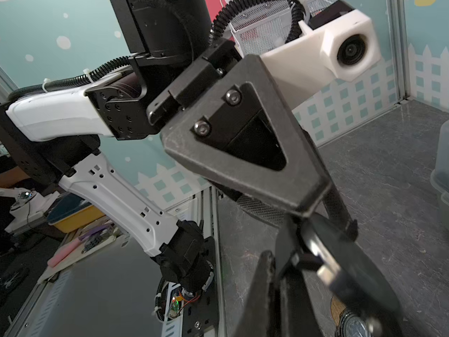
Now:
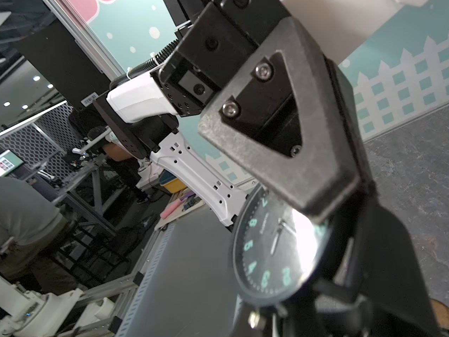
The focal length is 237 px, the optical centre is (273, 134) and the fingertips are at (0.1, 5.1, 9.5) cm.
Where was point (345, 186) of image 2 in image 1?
[324, 188]
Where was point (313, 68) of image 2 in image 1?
[283, 101]
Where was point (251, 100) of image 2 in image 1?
[221, 122]
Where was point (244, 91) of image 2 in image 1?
[216, 113]
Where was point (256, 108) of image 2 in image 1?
[224, 129]
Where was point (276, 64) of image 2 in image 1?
[245, 92]
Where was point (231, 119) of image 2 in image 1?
[203, 137]
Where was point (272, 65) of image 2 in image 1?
[241, 93]
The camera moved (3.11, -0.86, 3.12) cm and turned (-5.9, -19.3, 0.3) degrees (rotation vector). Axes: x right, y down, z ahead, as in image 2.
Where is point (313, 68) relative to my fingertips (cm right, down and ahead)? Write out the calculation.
In image 1: (283, 101)
Lens distortion: small
Corrected for the turn = (283, 101) rotated by (5.9, 19.3, -0.3) degrees = (368, 72)
Disparity in x = 368 - 313 = 55 px
Pixels from centre = 368 - 273 = 95 px
Depth = (focal length · move right - pixels from centre · move ahead) / disparity = (237 · 3.11 - 95 · 3.12) / 55 = (737.07 - 296.4) / 55 = 440.67 / 55 = 8.0 cm
Right of the camera = (x - centre x) · depth / focal length = (313 - 273) · 8.0 / 237 = 1.4 cm
Down from the camera = (y - centre y) · depth / focal length = (68 - 134) · 8.0 / 237 = -2.2 cm
From the fingertips = (right, down, depth) - fingertips = (1.4, -2.2, 8.0) - (0.1, 5.1, 9.5) = (1.3, -7.3, -1.5) cm
Is that point where the fingertips would close? no
